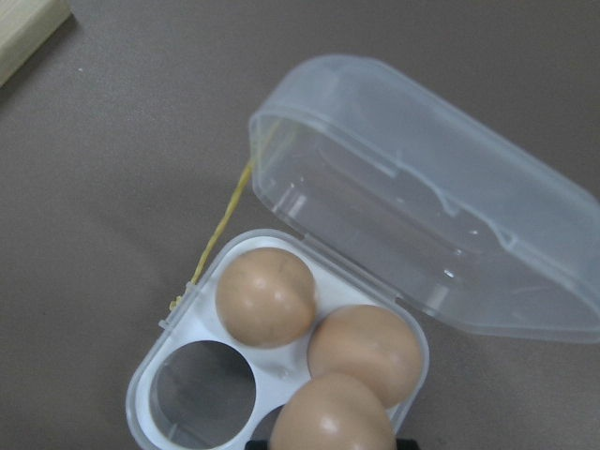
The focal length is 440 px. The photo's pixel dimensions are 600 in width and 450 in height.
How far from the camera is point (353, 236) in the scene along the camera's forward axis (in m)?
0.194

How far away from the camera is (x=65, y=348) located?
20.3 centimetres

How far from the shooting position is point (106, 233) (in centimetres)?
21.6

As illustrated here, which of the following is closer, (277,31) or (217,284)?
(217,284)

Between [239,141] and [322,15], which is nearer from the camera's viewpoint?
[239,141]

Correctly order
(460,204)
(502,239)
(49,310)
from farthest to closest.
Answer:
(49,310) > (502,239) > (460,204)

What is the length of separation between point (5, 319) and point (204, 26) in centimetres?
18.4

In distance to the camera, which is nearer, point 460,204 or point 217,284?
point 460,204

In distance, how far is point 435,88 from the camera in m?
0.256

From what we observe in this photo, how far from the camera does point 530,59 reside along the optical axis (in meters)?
0.269

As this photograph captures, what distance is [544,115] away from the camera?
261 millimetres

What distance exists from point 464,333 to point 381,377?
87 millimetres

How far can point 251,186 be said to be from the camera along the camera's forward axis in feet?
0.754

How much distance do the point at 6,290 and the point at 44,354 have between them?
3.6 centimetres

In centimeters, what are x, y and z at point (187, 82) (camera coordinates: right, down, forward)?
(-6.2, -7.9, 23.9)

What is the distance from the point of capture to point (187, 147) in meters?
0.231

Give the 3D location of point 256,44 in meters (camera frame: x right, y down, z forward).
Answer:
(-0.025, -0.105, 0.249)

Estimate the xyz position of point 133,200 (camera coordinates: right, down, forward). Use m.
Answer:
(-0.085, -0.014, 0.222)

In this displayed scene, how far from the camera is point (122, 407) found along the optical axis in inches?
7.86

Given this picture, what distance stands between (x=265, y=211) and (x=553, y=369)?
6.76 inches

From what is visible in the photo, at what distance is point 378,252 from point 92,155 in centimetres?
15.3

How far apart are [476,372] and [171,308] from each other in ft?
0.513

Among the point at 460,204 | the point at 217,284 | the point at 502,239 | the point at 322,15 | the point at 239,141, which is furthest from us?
the point at 322,15
